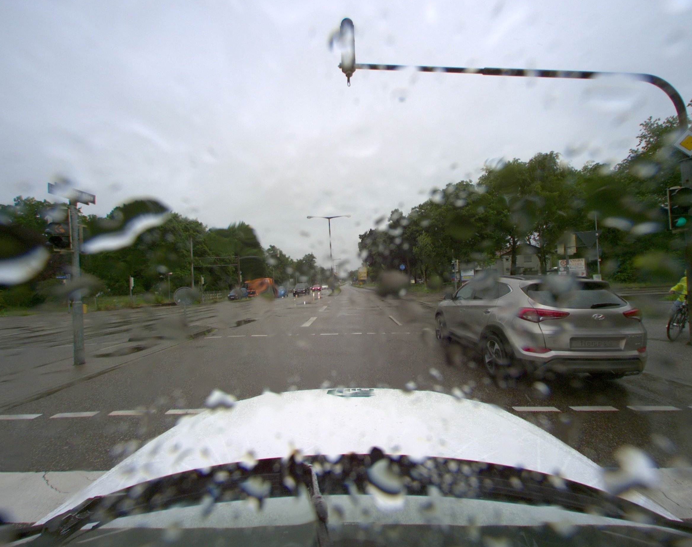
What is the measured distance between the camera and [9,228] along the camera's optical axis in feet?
170

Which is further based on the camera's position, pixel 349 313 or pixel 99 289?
pixel 99 289

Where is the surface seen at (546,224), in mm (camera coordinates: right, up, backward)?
(29960, 7227, -42912)

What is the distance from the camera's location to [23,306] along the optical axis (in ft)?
116

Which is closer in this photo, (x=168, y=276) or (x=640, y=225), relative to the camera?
(x=640, y=225)

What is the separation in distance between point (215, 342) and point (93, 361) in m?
2.45

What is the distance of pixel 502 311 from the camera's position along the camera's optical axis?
14.0 feet

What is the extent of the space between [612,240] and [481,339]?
116 ft

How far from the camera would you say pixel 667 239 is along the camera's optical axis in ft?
115

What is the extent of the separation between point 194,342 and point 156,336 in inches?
61.2

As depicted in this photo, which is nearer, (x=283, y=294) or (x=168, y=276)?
(x=283, y=294)

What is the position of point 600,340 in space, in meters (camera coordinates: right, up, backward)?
(3.16, -0.83, -3.54)

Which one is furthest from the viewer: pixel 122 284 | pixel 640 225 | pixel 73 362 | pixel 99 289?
pixel 122 284

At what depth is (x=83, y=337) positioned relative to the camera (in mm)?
6048

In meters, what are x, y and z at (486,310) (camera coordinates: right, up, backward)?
(2.38, -0.62, -4.82)

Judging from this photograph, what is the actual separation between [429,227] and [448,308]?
3811cm

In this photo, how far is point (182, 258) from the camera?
169ft

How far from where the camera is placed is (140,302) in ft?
119

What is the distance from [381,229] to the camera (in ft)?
173

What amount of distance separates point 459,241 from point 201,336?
129 ft

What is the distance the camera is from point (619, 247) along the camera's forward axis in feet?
93.7

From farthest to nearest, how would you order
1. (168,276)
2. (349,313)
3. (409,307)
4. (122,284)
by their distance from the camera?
(168,276), (122,284), (409,307), (349,313)

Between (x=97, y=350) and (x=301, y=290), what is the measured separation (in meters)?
34.0
